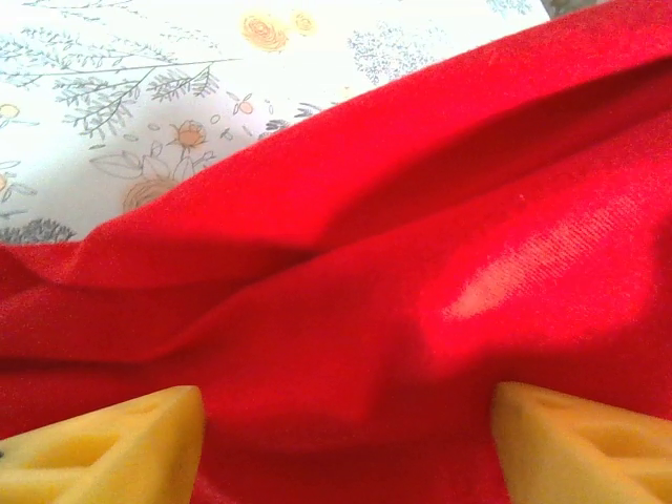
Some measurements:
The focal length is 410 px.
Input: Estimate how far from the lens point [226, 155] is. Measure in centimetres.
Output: 26.5 cm
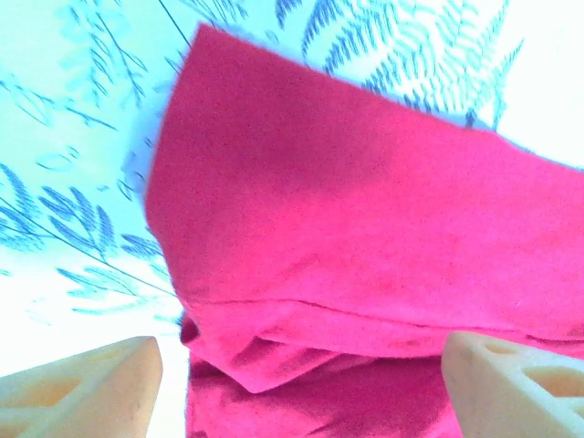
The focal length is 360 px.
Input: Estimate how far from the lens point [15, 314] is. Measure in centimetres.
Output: 11.1 cm
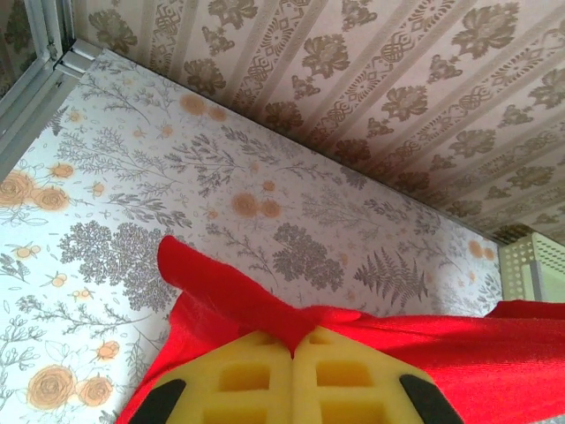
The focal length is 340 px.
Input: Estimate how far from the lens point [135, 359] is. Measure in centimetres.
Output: 37.5 cm
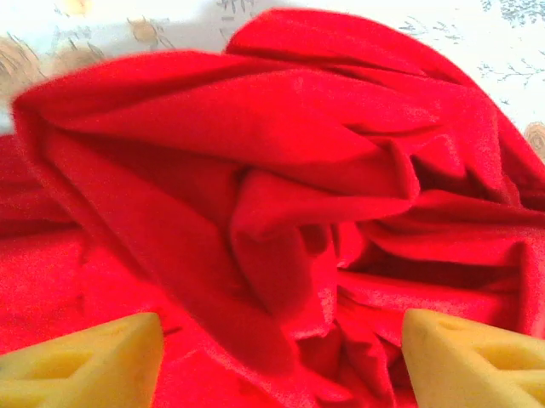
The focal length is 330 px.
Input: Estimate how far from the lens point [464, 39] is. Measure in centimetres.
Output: 27.4 cm
